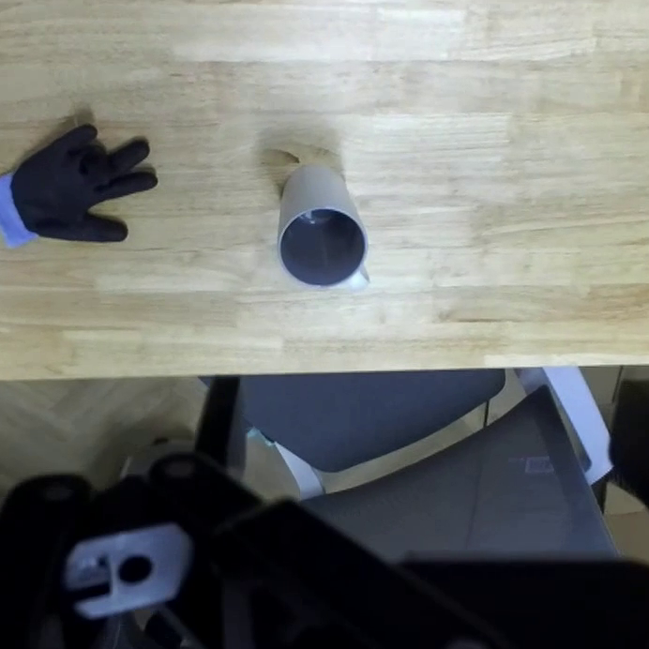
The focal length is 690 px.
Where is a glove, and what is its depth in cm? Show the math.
Position in the image: (72, 174)
Endpoints: (45, 147), (103, 241)
Span in pixels = √((103 − 45)² + (241 − 147)²) = 110 px
Real span ≈ 11.2 cm
Depth = focal length × real span / span in pixels = 690 × 11.2 / 110 = 70.3 cm
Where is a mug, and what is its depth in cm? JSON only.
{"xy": [323, 233], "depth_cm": 73.5}
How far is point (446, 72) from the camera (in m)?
0.68
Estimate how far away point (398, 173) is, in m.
0.73
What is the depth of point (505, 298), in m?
0.82
